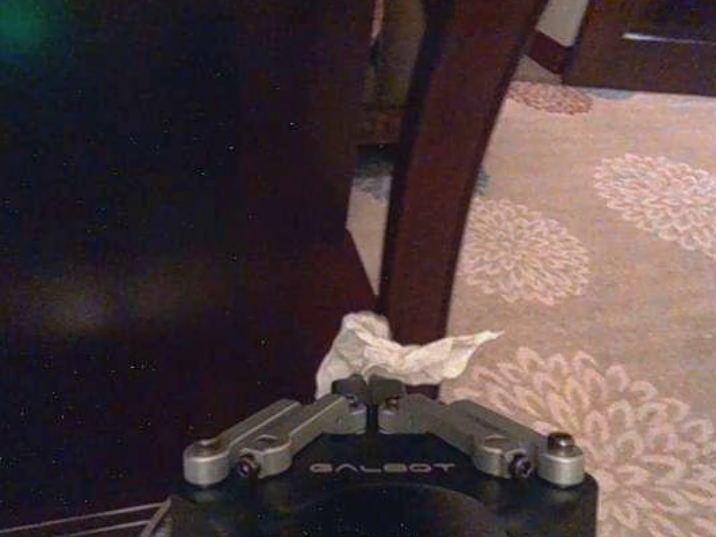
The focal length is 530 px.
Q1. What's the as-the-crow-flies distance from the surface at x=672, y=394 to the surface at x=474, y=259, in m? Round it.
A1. ~0.38 m

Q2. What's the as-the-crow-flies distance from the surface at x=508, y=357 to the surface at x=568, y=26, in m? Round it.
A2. ~1.41 m

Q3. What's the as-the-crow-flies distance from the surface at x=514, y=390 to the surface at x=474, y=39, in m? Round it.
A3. ~0.57 m

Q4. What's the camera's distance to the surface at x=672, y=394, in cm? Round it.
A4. ~82 cm

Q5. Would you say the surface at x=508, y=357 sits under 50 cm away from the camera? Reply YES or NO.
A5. NO

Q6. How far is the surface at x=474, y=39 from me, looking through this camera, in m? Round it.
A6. ~0.35 m

